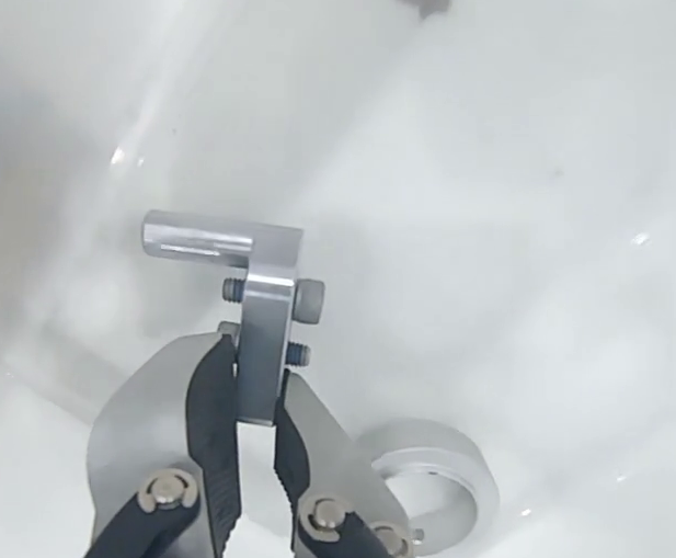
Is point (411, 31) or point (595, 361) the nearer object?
point (411, 31)

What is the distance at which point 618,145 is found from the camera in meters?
0.14

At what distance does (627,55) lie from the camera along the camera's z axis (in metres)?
0.13

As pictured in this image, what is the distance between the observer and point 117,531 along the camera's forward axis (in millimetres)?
74

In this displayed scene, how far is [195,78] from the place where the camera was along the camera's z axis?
0.402 feet

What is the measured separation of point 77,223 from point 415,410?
4.27 inches

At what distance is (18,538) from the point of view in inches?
6.16

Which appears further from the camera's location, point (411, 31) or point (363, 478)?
point (411, 31)

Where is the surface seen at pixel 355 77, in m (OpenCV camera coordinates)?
(0.003, -0.043, 0.127)

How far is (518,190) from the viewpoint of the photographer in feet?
0.46

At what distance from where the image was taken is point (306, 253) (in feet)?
0.46

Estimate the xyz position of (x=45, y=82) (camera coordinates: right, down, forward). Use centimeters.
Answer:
(-6.3, -4.4, 11.2)

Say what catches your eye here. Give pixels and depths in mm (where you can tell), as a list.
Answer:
- bracket [243,262]: 127 mm
- loose metal ring [435,480]

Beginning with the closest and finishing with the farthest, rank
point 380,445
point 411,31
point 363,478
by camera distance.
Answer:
point 363,478 < point 411,31 < point 380,445

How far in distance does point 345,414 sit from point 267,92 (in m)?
0.09

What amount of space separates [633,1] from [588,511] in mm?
143

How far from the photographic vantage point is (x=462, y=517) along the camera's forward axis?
16.8cm

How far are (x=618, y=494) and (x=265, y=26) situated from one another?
0.562 ft
